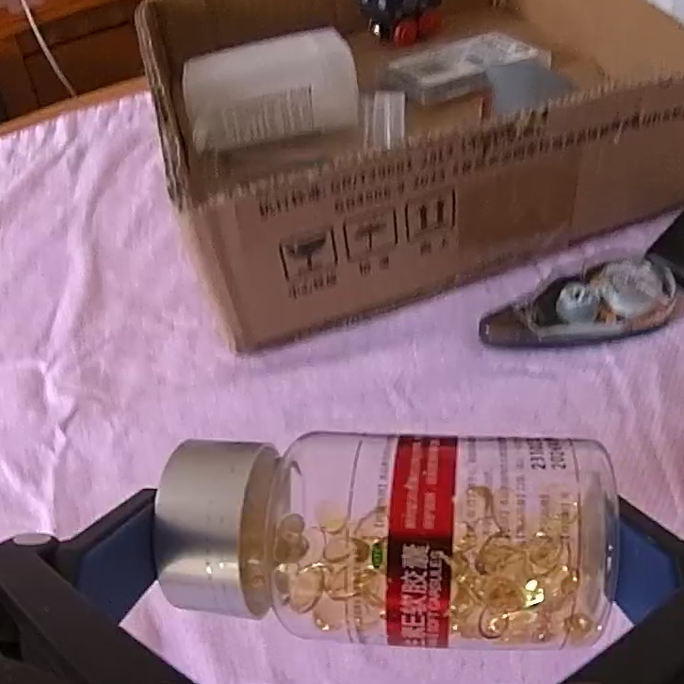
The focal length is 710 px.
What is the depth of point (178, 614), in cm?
20.4
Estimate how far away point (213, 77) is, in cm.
31.1
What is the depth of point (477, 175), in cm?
25.0
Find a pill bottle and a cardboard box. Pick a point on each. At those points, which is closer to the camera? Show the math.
Pill bottle: at (435, 538), depth ~ 11.9 cm
Cardboard box: at (482, 227), depth ~ 27.0 cm
Depths: 11.9 < 27.0
Closer to the camera: pill bottle
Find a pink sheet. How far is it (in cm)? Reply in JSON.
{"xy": [30, 302], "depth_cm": 30.3}
